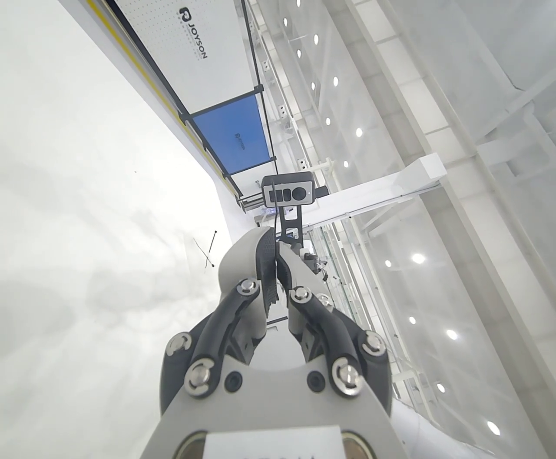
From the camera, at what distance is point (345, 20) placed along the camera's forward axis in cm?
315.0

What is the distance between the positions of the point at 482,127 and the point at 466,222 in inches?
42.68

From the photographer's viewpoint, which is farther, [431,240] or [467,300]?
[431,240]

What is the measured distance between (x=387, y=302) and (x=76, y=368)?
520.1 centimetres

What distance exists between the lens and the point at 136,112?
37.3 centimetres

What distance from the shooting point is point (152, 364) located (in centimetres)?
23.3

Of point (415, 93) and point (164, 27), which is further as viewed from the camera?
point (415, 93)

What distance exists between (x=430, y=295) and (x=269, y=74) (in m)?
5.362

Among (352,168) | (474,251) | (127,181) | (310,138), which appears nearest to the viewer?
(127,181)

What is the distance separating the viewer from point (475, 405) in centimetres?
279.9

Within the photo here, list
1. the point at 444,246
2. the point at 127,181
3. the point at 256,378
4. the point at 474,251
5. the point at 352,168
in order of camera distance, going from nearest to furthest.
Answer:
the point at 256,378 → the point at 127,181 → the point at 474,251 → the point at 444,246 → the point at 352,168

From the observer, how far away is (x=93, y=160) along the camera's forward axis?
0.800 ft

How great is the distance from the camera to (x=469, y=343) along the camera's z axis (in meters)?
2.763

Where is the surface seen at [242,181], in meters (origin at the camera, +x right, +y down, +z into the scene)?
(-0.626, -1.196, 3.904)

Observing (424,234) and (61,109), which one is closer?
(61,109)

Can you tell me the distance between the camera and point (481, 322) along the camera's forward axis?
8.340ft

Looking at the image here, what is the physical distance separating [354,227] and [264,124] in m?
3.043

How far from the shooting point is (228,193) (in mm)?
3660

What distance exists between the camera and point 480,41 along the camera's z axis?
72.67 inches

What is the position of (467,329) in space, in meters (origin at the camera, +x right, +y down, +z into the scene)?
(2.775, 1.258, 2.754)

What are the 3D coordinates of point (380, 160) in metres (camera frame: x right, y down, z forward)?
(1.872, -1.439, 3.473)

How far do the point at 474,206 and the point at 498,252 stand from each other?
569mm

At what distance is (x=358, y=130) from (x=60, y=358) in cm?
456.0
